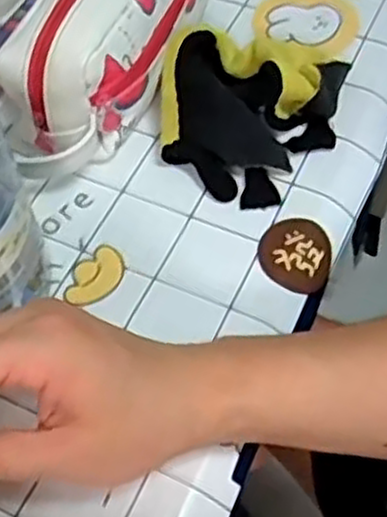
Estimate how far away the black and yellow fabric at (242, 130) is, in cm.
50.3
